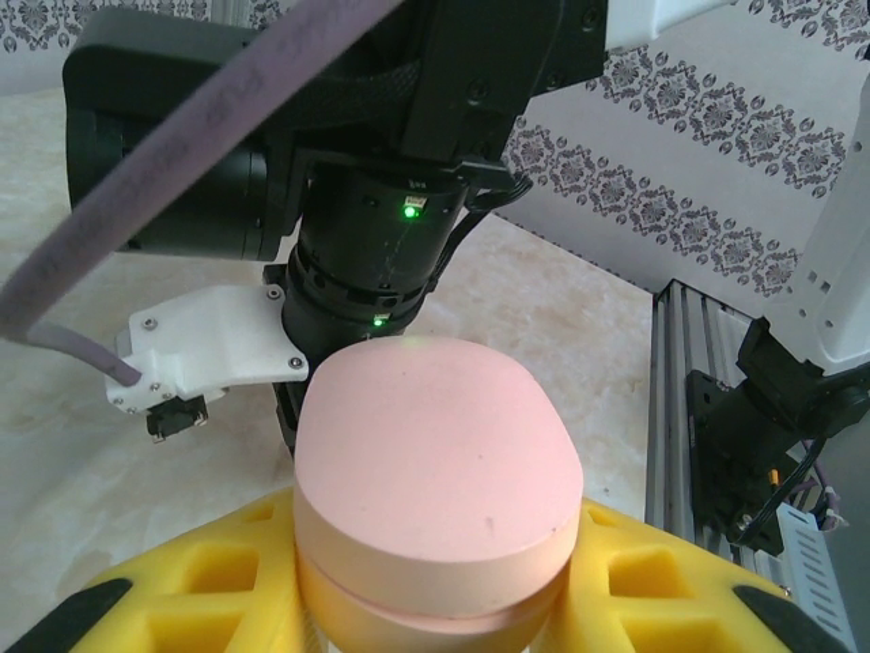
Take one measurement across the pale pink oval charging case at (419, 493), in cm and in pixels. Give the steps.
Actual span: about 3.7 cm
Edges: (295, 496), (580, 491)
Apparent span = sqrt((580 - 295)^2 + (496 - 491)^2) = 285 px
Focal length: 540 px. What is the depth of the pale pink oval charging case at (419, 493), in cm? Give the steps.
Depth = focal length * actual span / apparent span = 540 * 3.7 / 285 = 7.0 cm
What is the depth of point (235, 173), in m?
0.159
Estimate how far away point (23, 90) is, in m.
0.560
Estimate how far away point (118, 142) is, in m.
0.147
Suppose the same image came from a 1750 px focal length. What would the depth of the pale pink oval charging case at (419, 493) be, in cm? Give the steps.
Depth = focal length * actual span / apparent span = 1750 * 3.7 / 285 = 22.7 cm
